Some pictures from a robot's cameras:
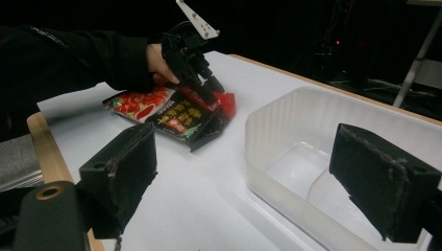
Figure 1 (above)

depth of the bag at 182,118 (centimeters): 37.0
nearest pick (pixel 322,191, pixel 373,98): pixel 322,191
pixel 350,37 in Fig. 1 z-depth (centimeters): 201.3
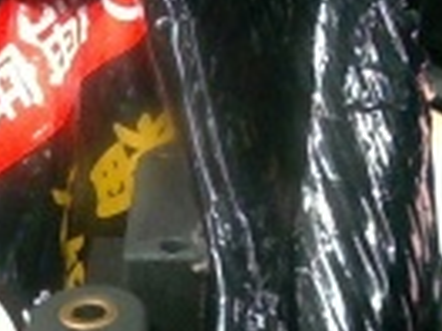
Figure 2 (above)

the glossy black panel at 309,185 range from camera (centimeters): 8.2
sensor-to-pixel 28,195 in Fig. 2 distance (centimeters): 15.6
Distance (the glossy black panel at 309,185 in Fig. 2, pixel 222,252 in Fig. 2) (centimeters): 1.2
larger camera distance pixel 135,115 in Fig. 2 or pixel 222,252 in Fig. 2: pixel 135,115 in Fig. 2
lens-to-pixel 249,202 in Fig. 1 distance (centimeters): 26.7
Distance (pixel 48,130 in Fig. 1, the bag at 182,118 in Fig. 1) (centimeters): 24.6
